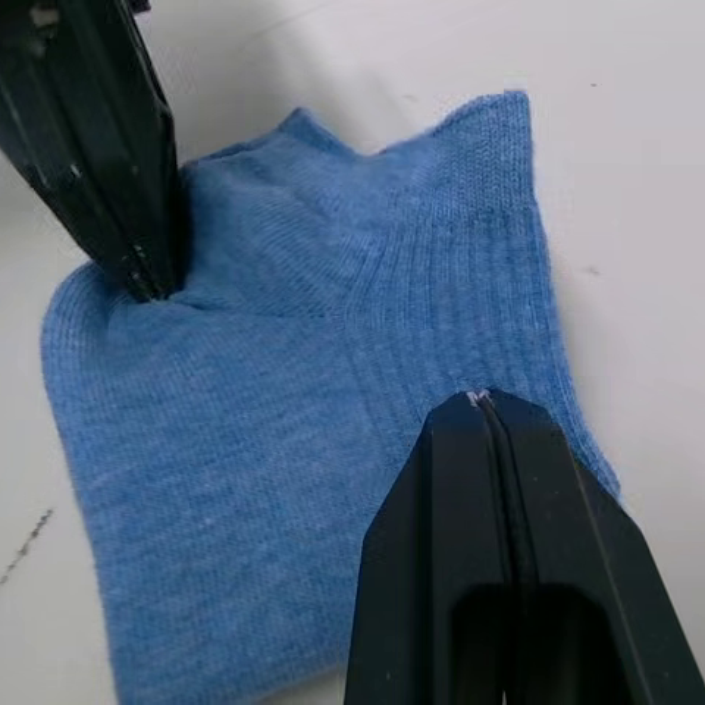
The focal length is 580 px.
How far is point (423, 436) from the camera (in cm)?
7.9
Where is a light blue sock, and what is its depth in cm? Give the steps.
Pixel: (238, 414)
Edges: (66, 454), (559, 338)
Span in the image = sqrt((559 - 66)^2 + (454 - 338)^2) = 506 px
True span: about 8.9 cm
Depth = focal length * true span / span in the image = 580 * 8.9 / 506 = 10.2 cm
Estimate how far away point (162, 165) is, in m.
0.12
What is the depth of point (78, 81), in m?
0.10
